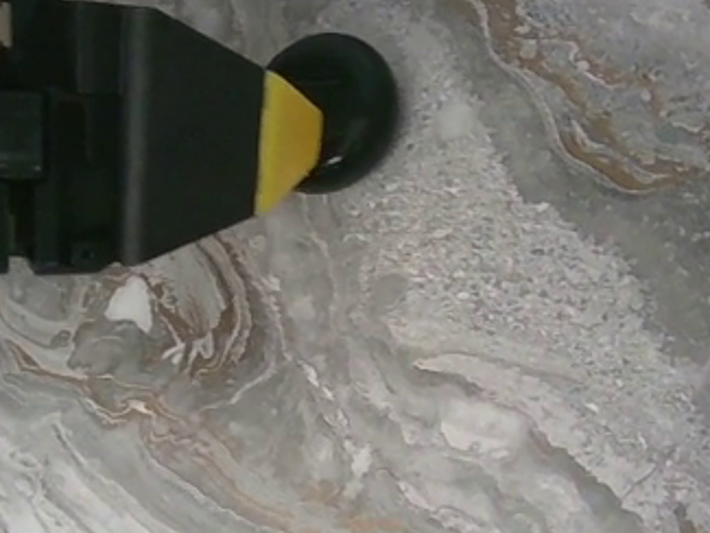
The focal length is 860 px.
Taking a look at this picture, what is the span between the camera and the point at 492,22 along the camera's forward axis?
26.9 centimetres

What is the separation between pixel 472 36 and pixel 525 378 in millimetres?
106

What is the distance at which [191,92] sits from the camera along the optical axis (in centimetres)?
20.6

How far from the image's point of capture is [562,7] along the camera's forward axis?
261 mm

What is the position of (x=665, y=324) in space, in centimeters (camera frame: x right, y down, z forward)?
(8.1, 1.6, 22.6)

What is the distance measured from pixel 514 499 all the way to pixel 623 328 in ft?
0.178

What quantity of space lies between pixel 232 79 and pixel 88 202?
0.046m

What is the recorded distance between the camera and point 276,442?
10.36 inches

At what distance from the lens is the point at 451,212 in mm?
259

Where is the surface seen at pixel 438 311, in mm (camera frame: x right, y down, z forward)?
(24, 14, 253)

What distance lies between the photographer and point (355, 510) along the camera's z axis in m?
0.247

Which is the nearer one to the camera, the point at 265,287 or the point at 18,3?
the point at 18,3

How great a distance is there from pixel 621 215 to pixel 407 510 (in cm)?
10.1

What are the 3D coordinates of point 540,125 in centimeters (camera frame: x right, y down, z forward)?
(5.3, -4.0, 25.4)

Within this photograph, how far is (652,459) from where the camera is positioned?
0.219 m

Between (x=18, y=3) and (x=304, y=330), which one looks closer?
(x=18, y=3)

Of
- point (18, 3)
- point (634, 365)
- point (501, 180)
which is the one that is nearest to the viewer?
point (18, 3)

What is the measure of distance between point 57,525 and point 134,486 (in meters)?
0.037

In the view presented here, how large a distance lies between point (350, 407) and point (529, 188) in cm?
8.2

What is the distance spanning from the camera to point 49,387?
30.6 cm

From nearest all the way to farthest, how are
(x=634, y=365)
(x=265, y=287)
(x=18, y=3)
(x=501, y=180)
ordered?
(x=18, y=3), (x=634, y=365), (x=501, y=180), (x=265, y=287)

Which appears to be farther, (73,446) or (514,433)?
(73,446)

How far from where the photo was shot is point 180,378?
0.931 feet
